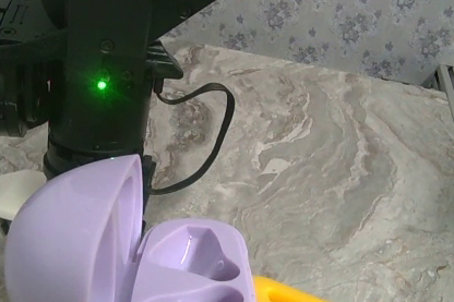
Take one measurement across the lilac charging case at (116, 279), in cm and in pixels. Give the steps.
Physical size ≈ 3.7 cm
Edge pixels: (6, 279), (252, 279)
Apparent size = 252 - 6 = 246 px
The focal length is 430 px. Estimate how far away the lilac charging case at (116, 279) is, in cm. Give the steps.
Distance = focal length · physical size / apparent size = 430 · 3.7 / 246 = 6.5 cm
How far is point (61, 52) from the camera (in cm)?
18.4
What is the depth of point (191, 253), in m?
0.080
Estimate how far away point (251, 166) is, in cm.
45.2
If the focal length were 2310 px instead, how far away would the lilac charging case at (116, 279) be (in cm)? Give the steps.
Distance = focal length · physical size / apparent size = 2310 · 3.7 / 246 = 34.7 cm
